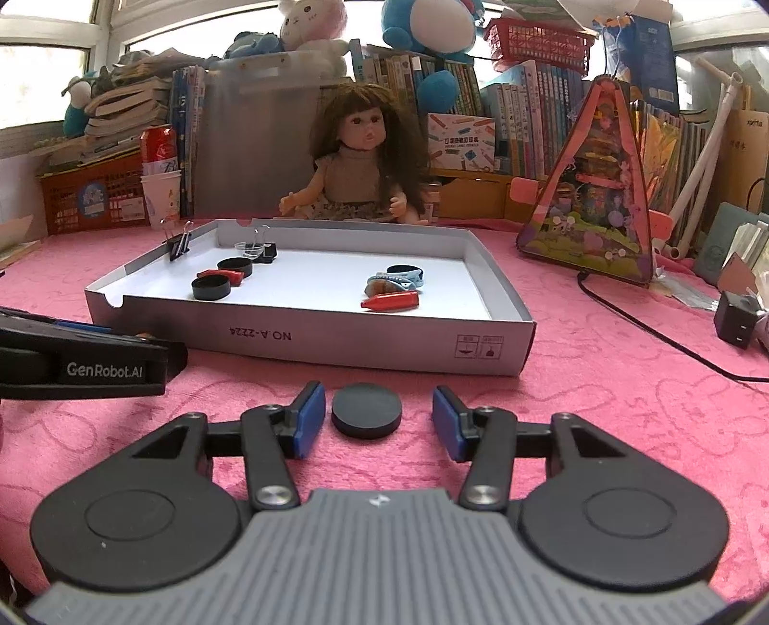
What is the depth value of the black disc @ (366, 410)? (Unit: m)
0.150 metres
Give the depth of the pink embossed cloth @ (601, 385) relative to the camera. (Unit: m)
0.188 metres
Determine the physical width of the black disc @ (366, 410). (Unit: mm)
31 millimetres
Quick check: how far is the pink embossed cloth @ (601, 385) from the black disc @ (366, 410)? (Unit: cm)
14.8 centimetres
